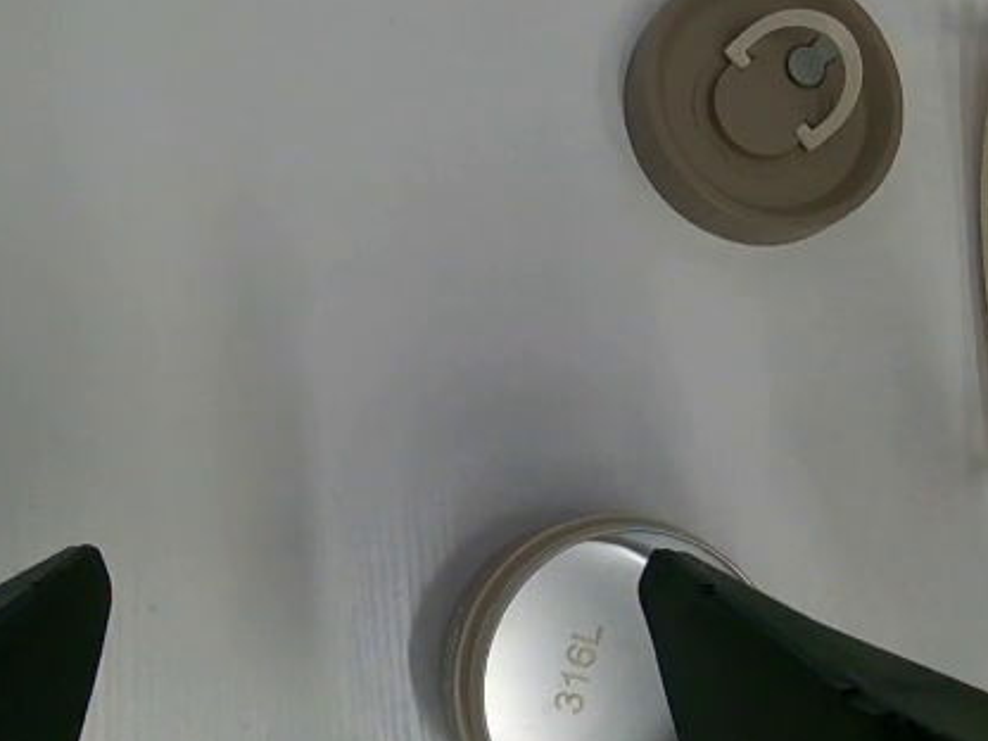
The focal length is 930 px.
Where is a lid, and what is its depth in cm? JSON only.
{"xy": [761, 93], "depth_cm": 37.1}
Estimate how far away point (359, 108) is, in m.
0.357
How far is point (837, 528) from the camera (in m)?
0.378
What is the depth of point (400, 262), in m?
0.355
